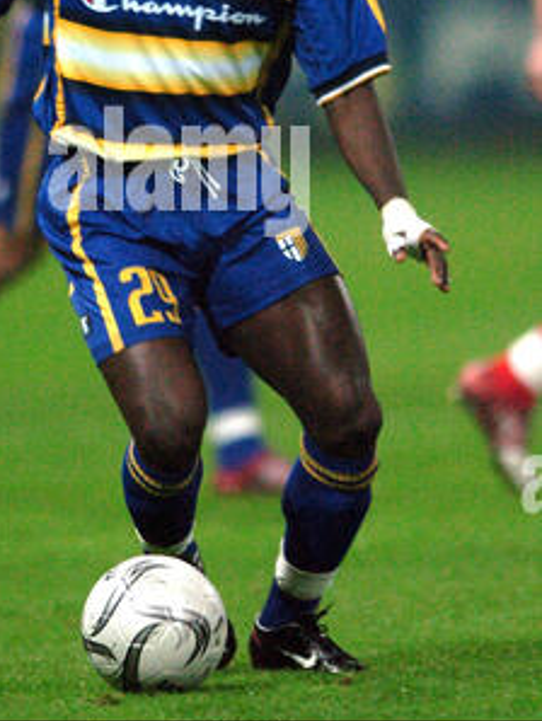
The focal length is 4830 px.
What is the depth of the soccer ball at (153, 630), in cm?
1028.1
